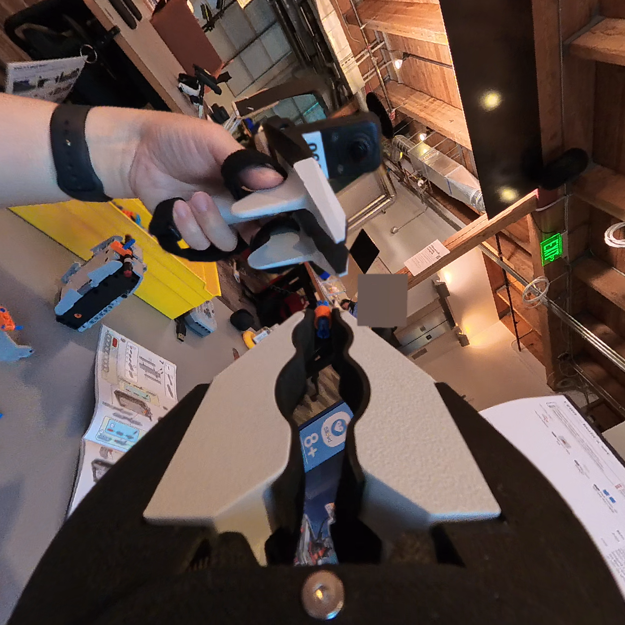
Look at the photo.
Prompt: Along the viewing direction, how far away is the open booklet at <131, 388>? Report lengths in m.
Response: About 0.454 m

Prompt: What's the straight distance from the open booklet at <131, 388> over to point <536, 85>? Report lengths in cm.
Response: About 368.9 cm

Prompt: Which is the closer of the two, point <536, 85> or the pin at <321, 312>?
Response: The pin at <321, 312>

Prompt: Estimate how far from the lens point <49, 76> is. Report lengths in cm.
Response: About 131.9 cm

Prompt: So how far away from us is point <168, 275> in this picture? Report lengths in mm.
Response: About 591 mm

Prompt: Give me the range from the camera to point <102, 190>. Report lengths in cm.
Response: About 27.5 cm

